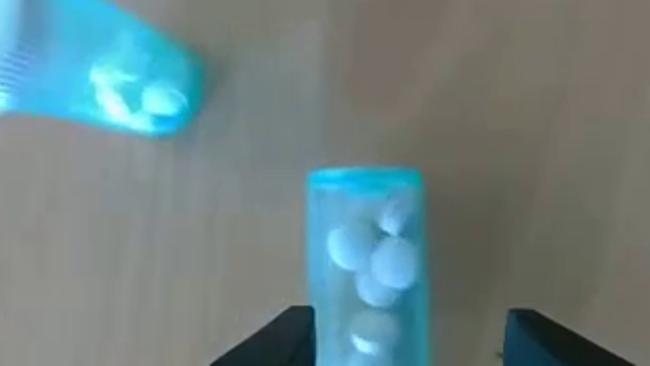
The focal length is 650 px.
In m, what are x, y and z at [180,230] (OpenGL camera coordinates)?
(-0.032, -0.011, -0.145)

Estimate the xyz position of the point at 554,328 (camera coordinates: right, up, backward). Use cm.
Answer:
(3.4, -2.2, -9.3)

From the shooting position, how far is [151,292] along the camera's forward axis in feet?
0.48

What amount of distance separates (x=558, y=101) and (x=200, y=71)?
0.07 metres

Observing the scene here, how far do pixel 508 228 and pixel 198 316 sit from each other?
2.72 inches

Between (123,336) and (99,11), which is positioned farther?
(123,336)

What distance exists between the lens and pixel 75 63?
0.347 feet

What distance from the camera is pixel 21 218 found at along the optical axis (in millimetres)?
155

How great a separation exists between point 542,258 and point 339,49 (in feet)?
0.19

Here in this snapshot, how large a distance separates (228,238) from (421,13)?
0.203 ft

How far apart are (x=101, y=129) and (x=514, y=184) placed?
91mm

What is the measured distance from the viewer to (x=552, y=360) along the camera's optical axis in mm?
82

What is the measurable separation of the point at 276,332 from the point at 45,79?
50mm

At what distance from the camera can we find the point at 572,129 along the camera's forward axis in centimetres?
12.7

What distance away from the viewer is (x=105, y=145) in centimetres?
15.0

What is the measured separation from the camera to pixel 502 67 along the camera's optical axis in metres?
0.13

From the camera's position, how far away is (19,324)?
155 millimetres

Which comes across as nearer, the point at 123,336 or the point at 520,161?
the point at 520,161

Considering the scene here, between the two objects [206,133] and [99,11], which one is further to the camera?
[206,133]

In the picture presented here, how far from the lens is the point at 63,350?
152mm

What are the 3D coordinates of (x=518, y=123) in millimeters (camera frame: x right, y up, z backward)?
(38, 12, -128)
